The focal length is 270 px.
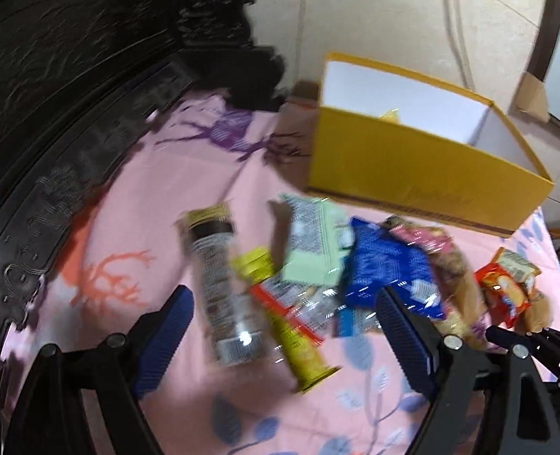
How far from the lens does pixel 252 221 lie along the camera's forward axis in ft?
0.917

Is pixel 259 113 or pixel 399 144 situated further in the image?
pixel 259 113

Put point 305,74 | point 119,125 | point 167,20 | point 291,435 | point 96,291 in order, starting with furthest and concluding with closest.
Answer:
1. point 305,74
2. point 167,20
3. point 119,125
4. point 96,291
5. point 291,435

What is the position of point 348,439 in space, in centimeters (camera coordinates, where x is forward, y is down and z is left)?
(15.6, 17.0, -5.3)

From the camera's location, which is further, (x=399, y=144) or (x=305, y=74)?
(x=305, y=74)

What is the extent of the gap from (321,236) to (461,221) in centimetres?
20.3

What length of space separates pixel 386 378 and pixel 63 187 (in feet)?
1.148

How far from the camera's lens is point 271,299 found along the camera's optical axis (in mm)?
209

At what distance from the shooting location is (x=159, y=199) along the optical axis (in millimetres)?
299

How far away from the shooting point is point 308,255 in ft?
0.732

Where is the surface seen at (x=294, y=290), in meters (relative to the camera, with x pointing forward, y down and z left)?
(0.213, 0.052, -0.012)

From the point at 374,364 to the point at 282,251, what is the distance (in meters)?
0.140

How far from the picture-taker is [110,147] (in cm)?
24.9

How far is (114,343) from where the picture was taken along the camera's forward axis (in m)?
0.068

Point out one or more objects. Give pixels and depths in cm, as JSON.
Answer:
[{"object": "blue pouch", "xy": [387, 270], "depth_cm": 20.5}, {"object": "silver tube-shaped pack", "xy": [221, 283], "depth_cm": 21.2}]

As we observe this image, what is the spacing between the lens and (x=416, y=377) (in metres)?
0.067

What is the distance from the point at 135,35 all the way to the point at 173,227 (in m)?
0.283

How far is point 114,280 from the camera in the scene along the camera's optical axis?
22.1cm
